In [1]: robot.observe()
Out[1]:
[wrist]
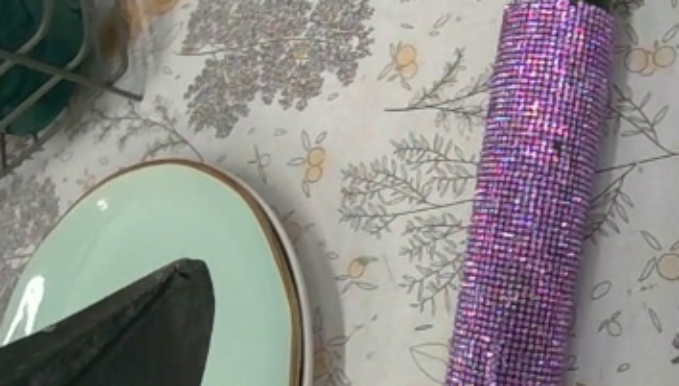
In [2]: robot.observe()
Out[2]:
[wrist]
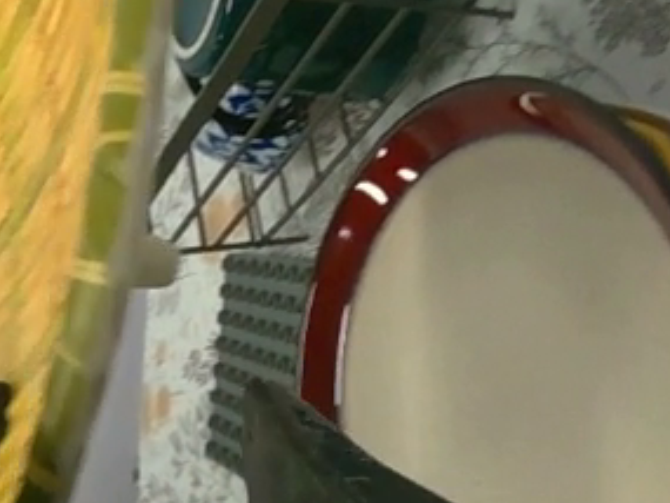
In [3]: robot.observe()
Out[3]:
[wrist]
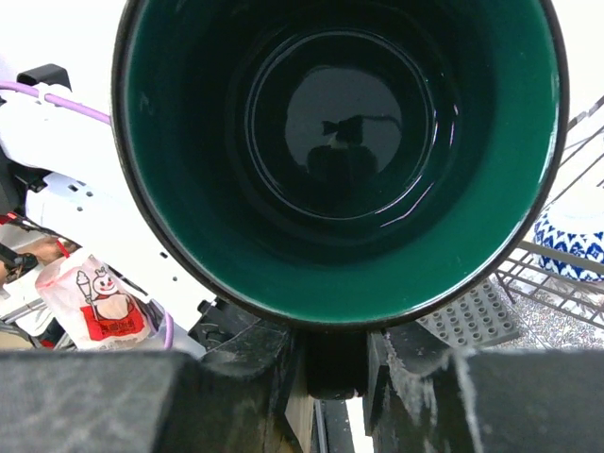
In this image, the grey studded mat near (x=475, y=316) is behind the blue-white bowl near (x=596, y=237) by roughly 70 mm.
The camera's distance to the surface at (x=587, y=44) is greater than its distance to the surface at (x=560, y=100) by 548 mm.
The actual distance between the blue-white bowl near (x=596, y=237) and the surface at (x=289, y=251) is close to 367 mm.
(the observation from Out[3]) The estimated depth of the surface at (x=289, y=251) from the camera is 116 mm.
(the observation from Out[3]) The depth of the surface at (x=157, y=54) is 84 mm.
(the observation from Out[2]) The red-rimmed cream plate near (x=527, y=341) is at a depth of 325 mm.
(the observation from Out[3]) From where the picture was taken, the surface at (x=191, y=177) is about 102 mm away.
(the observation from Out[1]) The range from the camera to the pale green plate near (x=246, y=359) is 361 mm.
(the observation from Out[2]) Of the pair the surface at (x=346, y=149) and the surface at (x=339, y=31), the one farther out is the surface at (x=346, y=149).
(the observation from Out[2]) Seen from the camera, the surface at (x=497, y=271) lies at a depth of 339 mm.
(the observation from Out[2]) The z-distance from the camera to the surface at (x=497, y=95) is 329 mm.
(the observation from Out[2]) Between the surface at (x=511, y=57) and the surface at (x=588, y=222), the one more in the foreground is the surface at (x=588, y=222).
